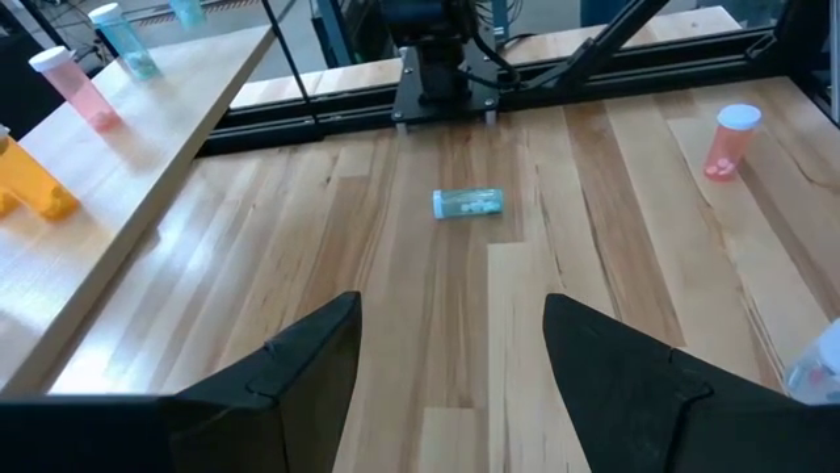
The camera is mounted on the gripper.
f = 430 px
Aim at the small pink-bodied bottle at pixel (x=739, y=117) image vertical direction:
up
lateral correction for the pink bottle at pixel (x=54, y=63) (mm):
left: 310
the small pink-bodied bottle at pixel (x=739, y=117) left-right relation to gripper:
right
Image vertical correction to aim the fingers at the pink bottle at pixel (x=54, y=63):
up
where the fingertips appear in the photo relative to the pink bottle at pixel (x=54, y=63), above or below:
below
